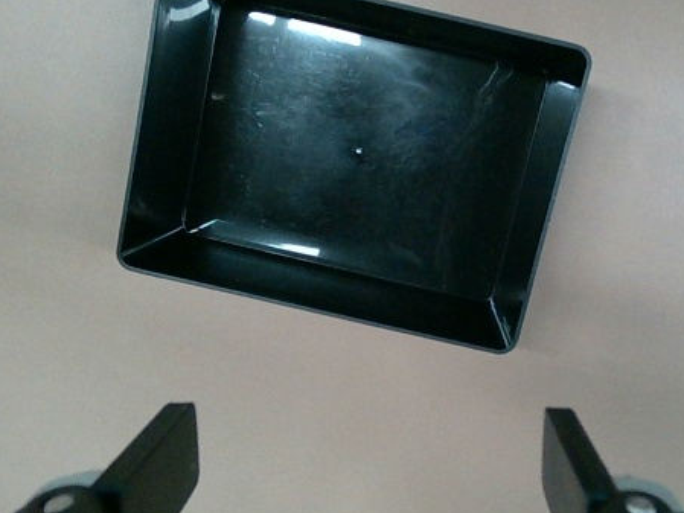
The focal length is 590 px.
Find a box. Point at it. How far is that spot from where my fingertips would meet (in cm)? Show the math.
Where the fingertips would meet: pixel (376, 422), depth ≈ 16.4 cm
Box: pixel (153, 191), depth ≈ 48.8 cm
Forward = object depth - fingertip depth = 48.8 - 16.4 = 32.4 cm
Right of the fingertips ≈ -20.7 cm
Down from the fingertips ≈ -7.4 cm
Straight-line distance = √(forward² + right² + down²) = √(32.4² + (-20.7)² + (-7.4)²) = 39.2 cm
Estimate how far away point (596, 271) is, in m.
0.553
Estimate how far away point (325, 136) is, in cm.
54.1
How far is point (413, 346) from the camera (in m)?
0.568
